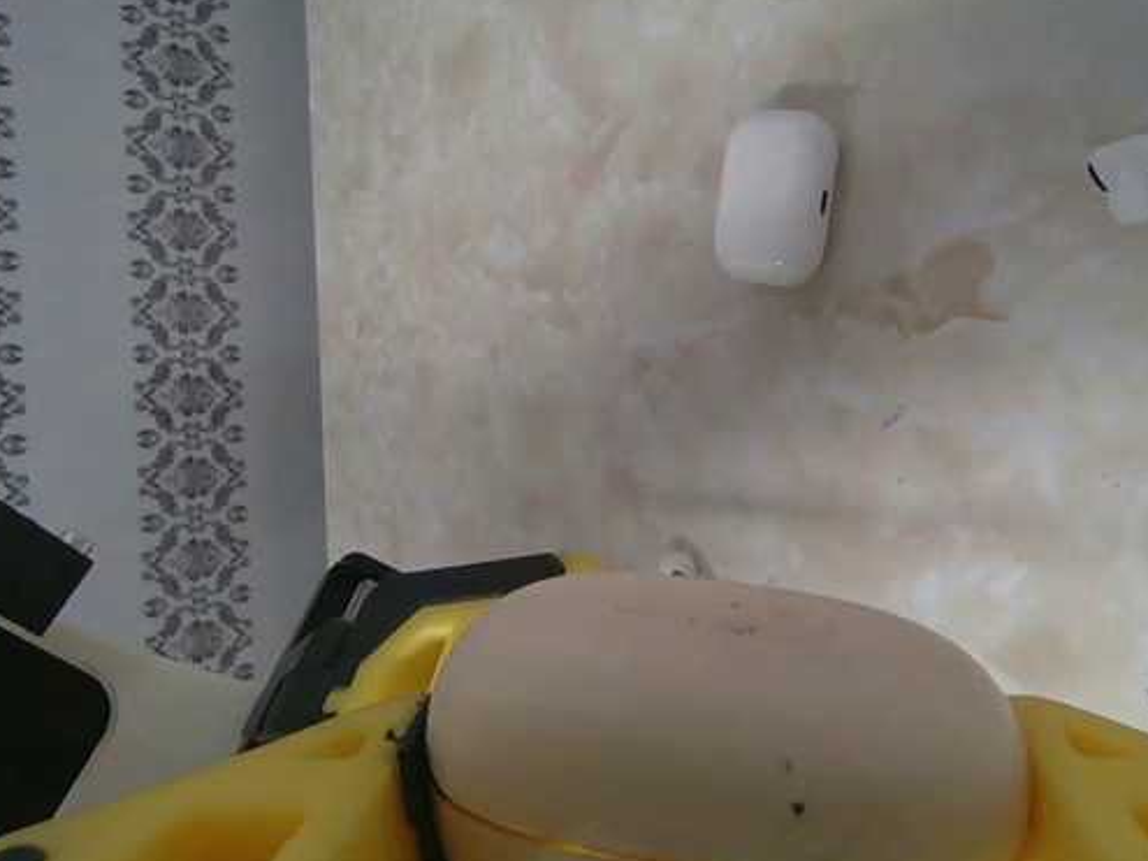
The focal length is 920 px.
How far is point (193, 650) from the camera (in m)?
0.658
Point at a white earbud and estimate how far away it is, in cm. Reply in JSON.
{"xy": [1121, 168], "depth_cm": 23.3}
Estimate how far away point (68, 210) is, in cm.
61.1
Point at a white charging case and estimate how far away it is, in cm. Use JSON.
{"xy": [782, 152], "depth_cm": 30.7}
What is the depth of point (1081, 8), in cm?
25.1
